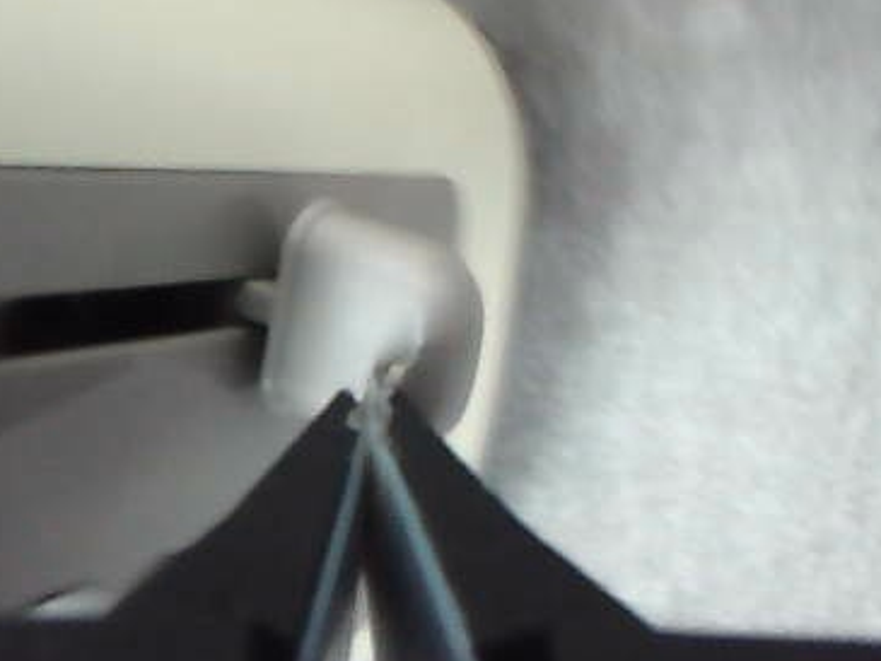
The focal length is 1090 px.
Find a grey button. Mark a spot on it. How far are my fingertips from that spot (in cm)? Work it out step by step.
Where the fingertips would meet: at (387, 411), depth ≈ 13.4 cm
Grey button: at (365, 309), depth ≈ 14.2 cm
Forward = object depth − fingertip depth = 14.2 − 13.4 = 0.8 cm
Right of the fingertips ≈ -0.3 cm
Down from the fingertips ≈ -1.2 cm
Straight-line distance = √(forward² + right² + down²) = √(0.8² + (-0.3)² + (-1.2)²) = 1.5 cm
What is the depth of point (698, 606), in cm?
21.0
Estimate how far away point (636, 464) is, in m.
0.215
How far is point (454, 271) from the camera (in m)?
0.145
